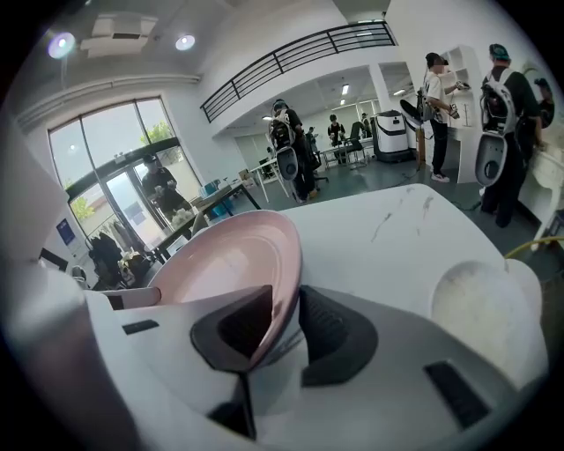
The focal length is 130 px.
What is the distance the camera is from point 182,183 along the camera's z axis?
11.074ft

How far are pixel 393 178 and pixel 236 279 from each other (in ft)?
8.191

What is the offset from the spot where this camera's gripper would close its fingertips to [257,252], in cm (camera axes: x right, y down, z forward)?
(-3.2, -1.3, 6.2)

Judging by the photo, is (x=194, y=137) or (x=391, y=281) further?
(x=194, y=137)

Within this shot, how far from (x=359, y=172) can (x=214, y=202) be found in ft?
8.659

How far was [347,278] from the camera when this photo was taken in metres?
0.138

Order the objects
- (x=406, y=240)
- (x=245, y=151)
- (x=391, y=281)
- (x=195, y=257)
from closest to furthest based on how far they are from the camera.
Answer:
(x=391, y=281) → (x=406, y=240) → (x=195, y=257) → (x=245, y=151)

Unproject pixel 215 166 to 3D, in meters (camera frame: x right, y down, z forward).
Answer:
(-2.521, -1.939, 4.116)

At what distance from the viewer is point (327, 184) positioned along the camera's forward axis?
2.426 metres

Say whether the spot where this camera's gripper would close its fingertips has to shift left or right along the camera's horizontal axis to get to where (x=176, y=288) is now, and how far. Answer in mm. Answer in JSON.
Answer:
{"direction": "left", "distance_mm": 162}

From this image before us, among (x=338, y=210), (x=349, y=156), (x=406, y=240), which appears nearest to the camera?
(x=406, y=240)

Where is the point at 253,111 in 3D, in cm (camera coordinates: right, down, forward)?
(-105.6, -338.6, 333.1)

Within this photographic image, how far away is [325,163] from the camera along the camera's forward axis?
3.486 meters

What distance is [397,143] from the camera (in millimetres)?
1950

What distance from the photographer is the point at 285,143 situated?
157.6cm

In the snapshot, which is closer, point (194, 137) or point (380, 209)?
point (380, 209)

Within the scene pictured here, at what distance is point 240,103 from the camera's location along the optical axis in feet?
10.027

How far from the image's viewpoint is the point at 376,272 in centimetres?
12.9

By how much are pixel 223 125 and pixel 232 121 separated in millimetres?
421

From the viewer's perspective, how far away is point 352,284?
0.428ft

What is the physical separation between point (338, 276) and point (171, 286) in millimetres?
240

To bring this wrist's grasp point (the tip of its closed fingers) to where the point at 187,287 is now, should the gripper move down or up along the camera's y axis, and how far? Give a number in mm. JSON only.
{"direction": "down", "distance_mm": 47}

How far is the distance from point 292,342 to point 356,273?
0.330 ft

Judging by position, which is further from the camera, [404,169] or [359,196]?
[404,169]

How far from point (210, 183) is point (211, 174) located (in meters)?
1.305

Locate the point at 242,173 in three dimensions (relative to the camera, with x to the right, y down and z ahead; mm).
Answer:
(-1855, -1967, 5169)

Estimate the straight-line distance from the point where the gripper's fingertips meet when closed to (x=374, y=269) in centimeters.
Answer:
11.0
